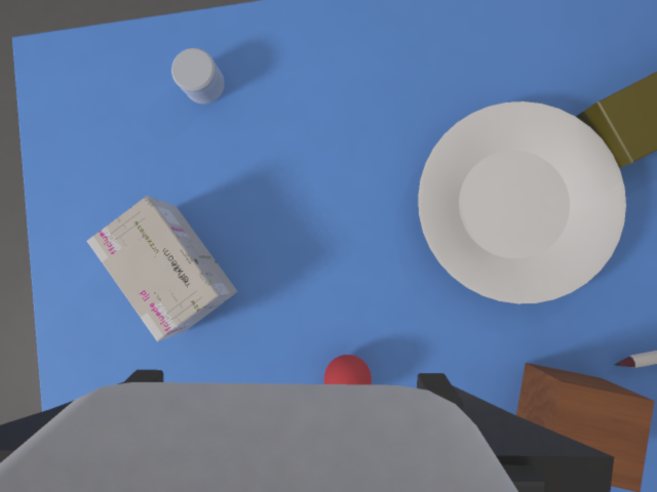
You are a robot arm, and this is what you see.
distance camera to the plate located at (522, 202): 31.2 cm
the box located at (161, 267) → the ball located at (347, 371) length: 13.9 cm
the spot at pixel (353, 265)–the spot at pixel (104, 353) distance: 19.9 cm
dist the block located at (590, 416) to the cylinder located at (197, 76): 33.6 cm
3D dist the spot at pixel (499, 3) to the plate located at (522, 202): 15.3 cm
